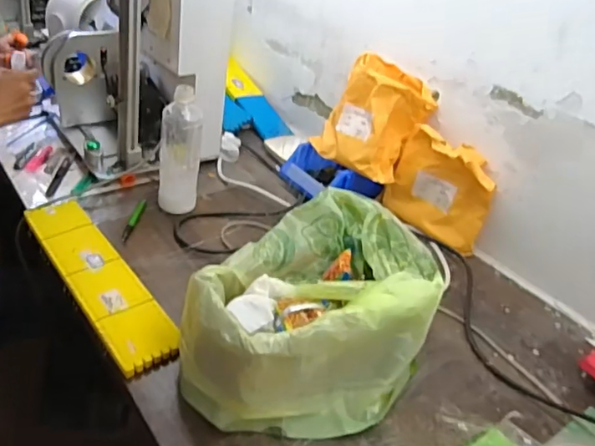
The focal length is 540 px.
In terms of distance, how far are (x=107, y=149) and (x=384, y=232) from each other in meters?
0.600

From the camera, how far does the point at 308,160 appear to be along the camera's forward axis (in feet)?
3.287

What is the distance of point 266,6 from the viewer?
1.181 metres

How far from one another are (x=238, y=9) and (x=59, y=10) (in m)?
0.423

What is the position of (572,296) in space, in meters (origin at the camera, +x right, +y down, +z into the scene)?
(0.390, 0.099, 0.828)

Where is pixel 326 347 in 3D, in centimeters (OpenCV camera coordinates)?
(2.8, 12.8, 59.2)

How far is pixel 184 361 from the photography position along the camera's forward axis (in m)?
0.602

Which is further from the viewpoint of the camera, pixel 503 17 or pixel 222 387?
pixel 503 17

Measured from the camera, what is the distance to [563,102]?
29.75 inches

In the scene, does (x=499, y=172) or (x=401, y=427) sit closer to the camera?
(x=401, y=427)

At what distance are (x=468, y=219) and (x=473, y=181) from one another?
0.238 feet

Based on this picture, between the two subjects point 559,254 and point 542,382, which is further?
point 559,254

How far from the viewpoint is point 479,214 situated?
0.892 m

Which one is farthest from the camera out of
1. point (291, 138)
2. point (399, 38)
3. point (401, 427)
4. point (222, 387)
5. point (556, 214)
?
point (291, 138)

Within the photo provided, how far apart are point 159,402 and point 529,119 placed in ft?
2.044

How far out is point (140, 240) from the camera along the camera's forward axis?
80.5 centimetres

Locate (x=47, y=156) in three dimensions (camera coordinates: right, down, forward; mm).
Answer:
(-462, -124, 951)

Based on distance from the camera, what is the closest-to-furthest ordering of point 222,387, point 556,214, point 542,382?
point 222,387
point 542,382
point 556,214

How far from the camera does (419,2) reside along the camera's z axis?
2.928 feet

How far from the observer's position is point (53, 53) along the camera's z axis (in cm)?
92.7

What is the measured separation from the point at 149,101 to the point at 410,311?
0.630m

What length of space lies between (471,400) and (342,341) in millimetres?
193

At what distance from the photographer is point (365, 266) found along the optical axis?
0.714 m
